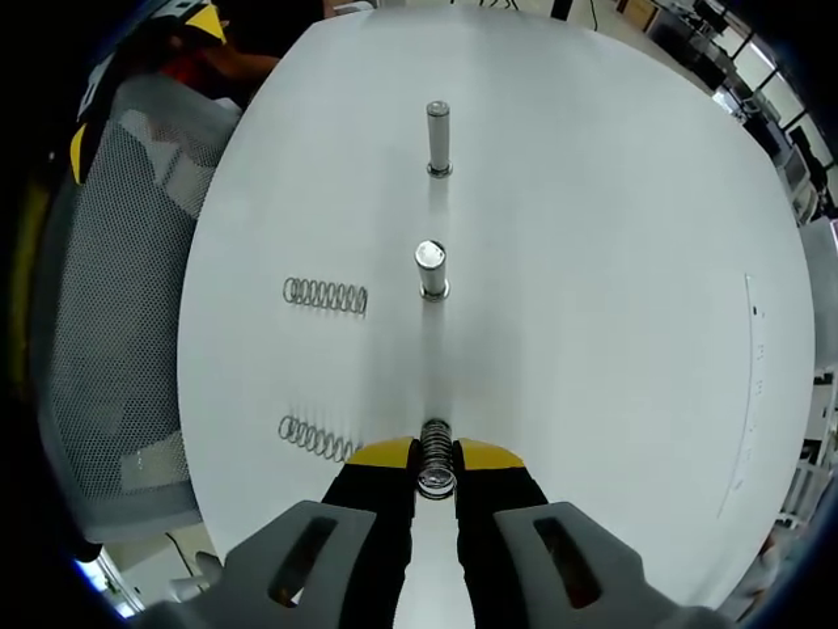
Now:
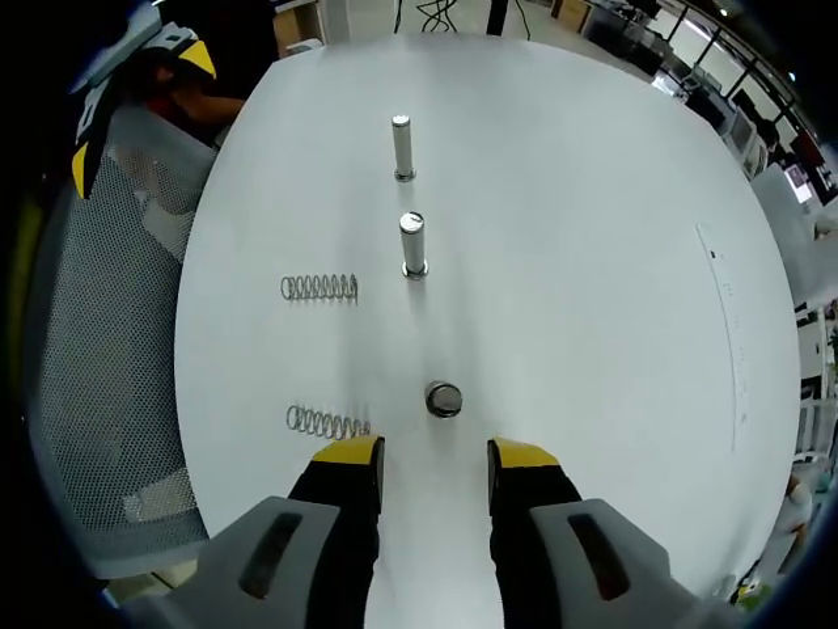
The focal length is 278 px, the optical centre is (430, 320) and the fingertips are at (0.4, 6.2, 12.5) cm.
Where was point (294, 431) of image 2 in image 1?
[285, 441]
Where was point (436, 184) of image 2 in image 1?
[474, 180]
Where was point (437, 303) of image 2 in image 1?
[454, 330]
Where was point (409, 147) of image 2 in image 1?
[446, 139]
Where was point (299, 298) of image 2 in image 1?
[302, 303]
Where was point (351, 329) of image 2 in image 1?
[355, 343]
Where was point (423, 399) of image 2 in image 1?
[419, 429]
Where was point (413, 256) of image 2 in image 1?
[431, 280]
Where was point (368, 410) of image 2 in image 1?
[363, 431]
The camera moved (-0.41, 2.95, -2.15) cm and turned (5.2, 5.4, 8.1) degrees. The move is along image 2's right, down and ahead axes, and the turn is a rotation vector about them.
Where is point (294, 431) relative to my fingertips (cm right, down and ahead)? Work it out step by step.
In image 1: (285, 441)
Lens distortion: too large to triangulate
Estimated depth: about 15.6 cm
Right of the camera: about -8.9 cm
Down from the camera: about 7.3 cm
From the fingertips = (right, down, depth) - fingertips = (-8.9, 7.3, 15.6) - (0.4, 6.2, 12.5) = (-9.3, 1.1, 3.1) cm
Between the fingers? no
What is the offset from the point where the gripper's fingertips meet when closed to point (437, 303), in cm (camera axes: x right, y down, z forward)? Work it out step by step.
In image 1: (454, 330)
Lens distortion: small
With the camera's turn undone = (454, 330) rotated by (-5.2, -5.4, -8.1) degrees = (431, 354)
Disparity in y = 354 - 303 = 51 px
Pixels from centre = 354 - 320 = 34 px
Depth = (focal length * move down - pixels from centre * move ahead) / disparity = (278 * 2.95 - 34 * (-2.15)) / 51 = (820.1 - (-73.1)) / 51 = 893.2 / 51 = 17.5 cm
Right of the camera = (x - centre x) * depth / focal length = (437 - 430) * 17.5 / 278 = 0.4 cm
Down from the camera = (y - centre y) * depth / focal length = (303 - 320) * 17.5 / 278 = -1.1 cm
From the fingertips = (right, down, depth) - fingertips = (0.4, -1.1, 17.5) - (0.4, 6.2, 12.5) = (0.0, -7.3, 5.0) cm
Between the fingers? no
